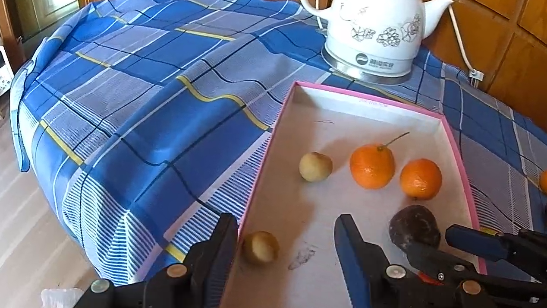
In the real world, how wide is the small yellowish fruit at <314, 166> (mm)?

28 mm

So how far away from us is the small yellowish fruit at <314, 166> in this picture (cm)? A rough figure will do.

22 cm

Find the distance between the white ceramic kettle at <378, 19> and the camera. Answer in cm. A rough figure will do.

31 cm

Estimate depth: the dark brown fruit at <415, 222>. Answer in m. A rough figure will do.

0.18 m

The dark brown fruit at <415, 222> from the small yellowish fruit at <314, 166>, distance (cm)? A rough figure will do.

9 cm

